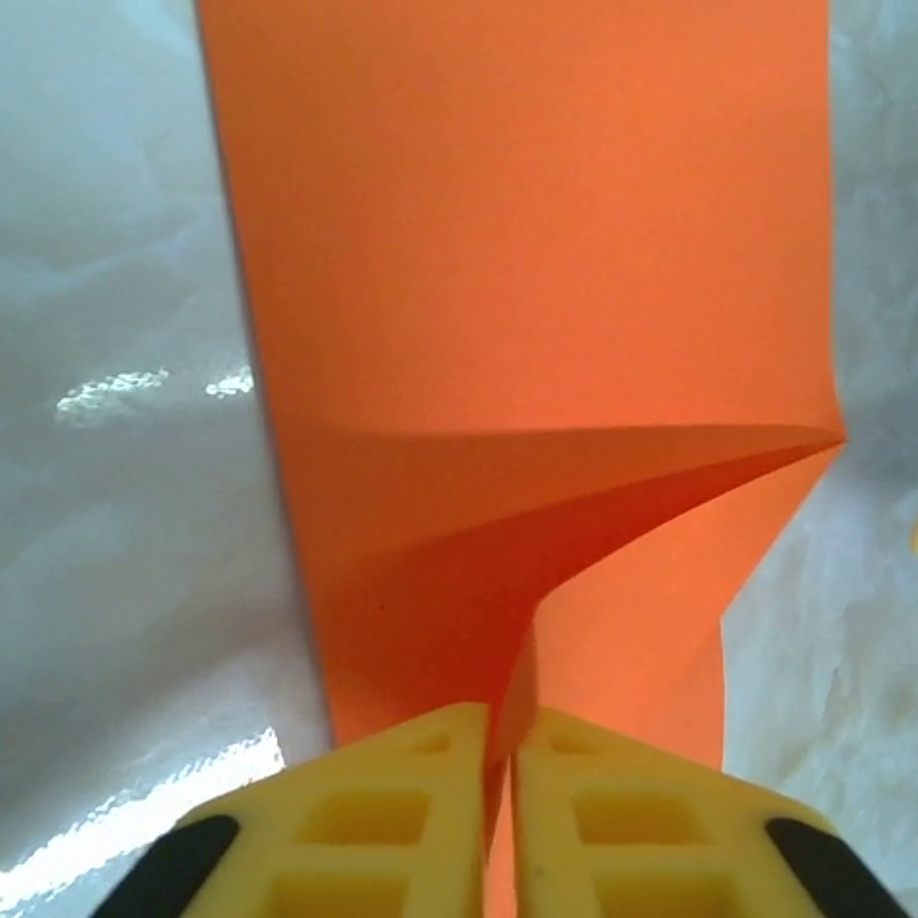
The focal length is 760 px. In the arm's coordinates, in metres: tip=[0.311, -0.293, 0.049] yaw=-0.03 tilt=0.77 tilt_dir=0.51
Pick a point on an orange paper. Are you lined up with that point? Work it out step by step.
Orange paper: at (536, 220)
Where the gripper would land, going straight down: (373, 669)
Offset right in the image ≈ 0.032 m
Offset up in the image ≈ 0.074 m
Image right, in the arm's axes = (cos(yaw), sin(yaw)) = (cos(-0.03), sin(-0.03)) = (1.000, -0.030)
Image up, in the arm's axes = (-sin(yaw), cos(yaw)) = (0.030, 1.000)
Move = offset right * image right + offset up * image up = 0.032 * (1.000, -0.030) + 0.074 * (0.030, 1.000) = (0.034, 0.073) m
Goal = tip + move = (0.311, -0.293) + (0.034, 0.073) = (0.345, -0.220) m
Distance to move = sqrt(0.034^2 + 0.073^2) = 0.081 m
Lined up (within 0.02 m)? 0.081 >= 0.02, so no
